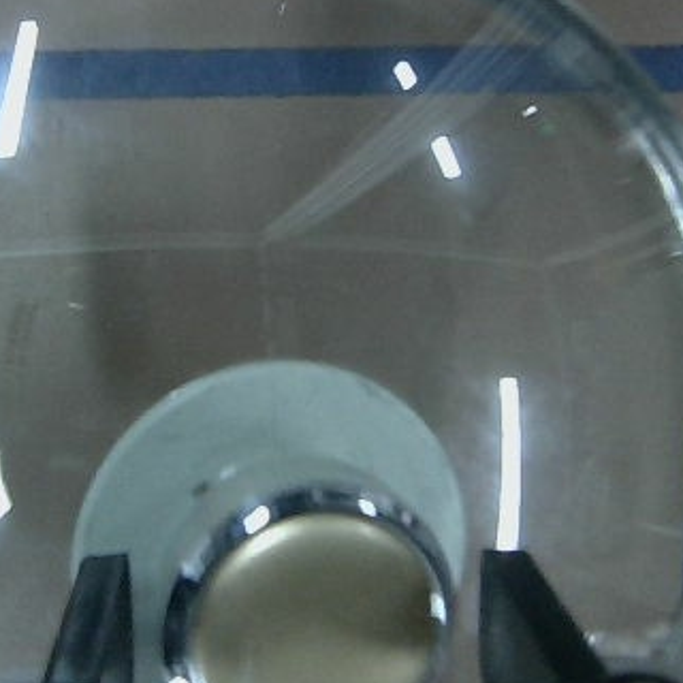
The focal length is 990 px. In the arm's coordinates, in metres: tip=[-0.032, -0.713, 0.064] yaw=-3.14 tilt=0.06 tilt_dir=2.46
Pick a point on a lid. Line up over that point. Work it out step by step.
Lid: at (231, 237)
Going straight down, the gripper lands at: (302, 607)
Gap right in the image ≈ -0.008 m
Gap up in the image ≈ 0.053 m
Image right, in the arm's axes = (cos(yaw), sin(yaw)) = (cos(-3.14), sin(-3.14)) = (-1.000, -0.002)
Image up, in the arm's axes = (-sin(yaw), cos(yaw)) = (0.002, -1.000)
Move = gap right × image right + gap up × image up = -0.008 × (-1.000, -0.002) + 0.053 × (0.002, -1.000) = (0.008, -0.053) m
Target = tip + move = (-0.032, -0.713) + (0.008, -0.053) = (-0.024, -0.766) m
Distance to move = √(0.008² + (-0.053)²) = 0.054 m
Already lined up (within 0.02 m)? 0.054 ≥ 0.02, so no
